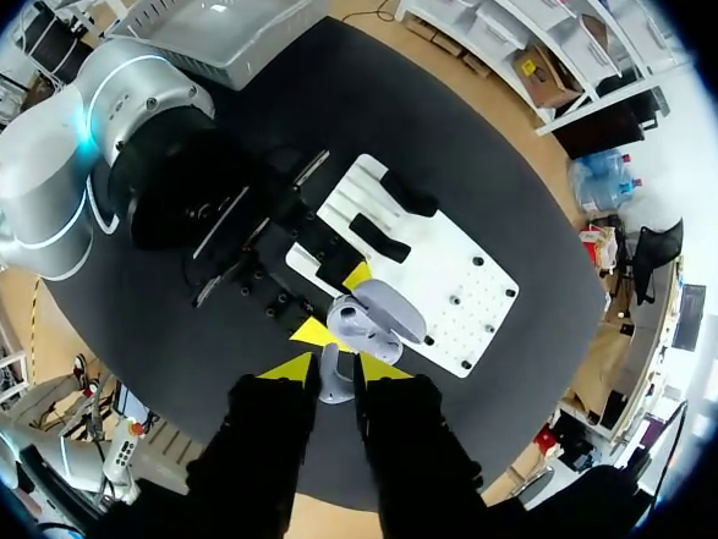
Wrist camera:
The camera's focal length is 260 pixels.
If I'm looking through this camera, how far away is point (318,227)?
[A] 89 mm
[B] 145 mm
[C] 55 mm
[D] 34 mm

B

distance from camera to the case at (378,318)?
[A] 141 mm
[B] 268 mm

A

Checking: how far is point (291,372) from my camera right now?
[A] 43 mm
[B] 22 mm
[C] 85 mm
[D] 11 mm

C

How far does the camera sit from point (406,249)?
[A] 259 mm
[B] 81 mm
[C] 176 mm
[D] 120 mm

A

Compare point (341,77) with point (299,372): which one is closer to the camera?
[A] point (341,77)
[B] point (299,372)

B

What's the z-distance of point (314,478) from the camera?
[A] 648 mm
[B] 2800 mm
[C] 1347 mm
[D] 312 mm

D

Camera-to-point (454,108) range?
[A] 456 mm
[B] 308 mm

B

